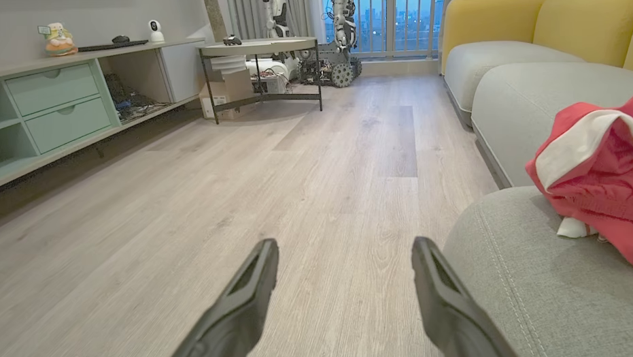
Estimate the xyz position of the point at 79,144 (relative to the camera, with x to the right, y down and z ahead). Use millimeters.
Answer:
(-1049, -147, 1591)

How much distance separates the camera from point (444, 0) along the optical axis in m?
3.341

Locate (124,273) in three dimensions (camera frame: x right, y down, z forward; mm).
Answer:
(-534, 267, 979)

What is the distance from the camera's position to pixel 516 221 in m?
0.412

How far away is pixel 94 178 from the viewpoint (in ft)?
5.552

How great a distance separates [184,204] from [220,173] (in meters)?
0.282

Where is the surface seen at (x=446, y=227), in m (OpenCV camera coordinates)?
(0.397, 0.152, 1.011)

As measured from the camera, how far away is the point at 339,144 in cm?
179.3

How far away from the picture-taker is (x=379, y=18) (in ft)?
12.311

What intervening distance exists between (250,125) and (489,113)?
1.468 meters

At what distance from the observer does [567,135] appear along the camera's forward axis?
307 mm

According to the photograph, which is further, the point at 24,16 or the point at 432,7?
the point at 432,7

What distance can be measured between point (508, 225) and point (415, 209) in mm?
733

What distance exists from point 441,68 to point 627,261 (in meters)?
2.870

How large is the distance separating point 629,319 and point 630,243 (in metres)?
0.070

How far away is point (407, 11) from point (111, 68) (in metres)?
2.849

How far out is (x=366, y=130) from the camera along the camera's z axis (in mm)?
1979

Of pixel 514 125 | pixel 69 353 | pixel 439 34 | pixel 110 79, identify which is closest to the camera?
pixel 69 353

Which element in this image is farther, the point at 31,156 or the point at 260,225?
the point at 31,156

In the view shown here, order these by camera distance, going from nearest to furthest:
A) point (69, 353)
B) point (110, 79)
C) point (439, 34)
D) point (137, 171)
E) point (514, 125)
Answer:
point (69, 353)
point (514, 125)
point (137, 171)
point (110, 79)
point (439, 34)

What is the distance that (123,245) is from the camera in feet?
3.670

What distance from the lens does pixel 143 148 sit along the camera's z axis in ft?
6.753

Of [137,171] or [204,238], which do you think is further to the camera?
[137,171]
